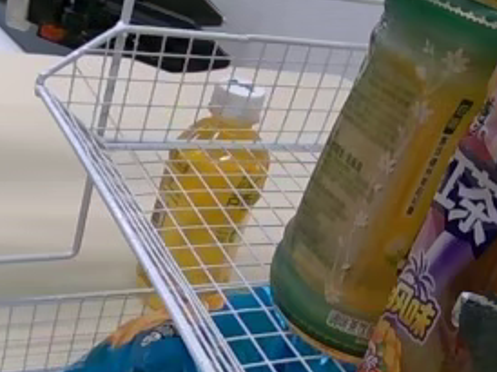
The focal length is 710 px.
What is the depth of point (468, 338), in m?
0.10
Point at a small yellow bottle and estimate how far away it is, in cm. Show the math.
Position in the image: (211, 184)
Opposite edges: (159, 185), (259, 196)
Size in pixels = √((259 - 159)² + (196 - 185)²) = 101 px
Real size ≈ 5.6 cm
Distance = focal length · real size / size in pixels = 710 · 5.6 / 101 = 39.4 cm
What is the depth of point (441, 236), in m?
0.17
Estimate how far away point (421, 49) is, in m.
0.18
